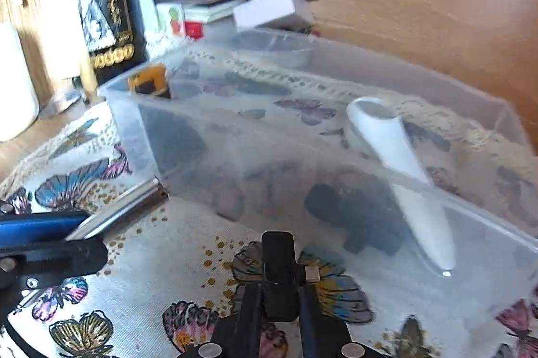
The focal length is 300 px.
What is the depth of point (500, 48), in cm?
21.8
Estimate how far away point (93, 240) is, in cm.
11.2
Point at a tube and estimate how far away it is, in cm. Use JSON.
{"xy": [126, 207], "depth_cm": 12.7}
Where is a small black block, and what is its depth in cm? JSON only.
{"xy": [279, 269], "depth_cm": 12.7}
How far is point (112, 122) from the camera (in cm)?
25.1
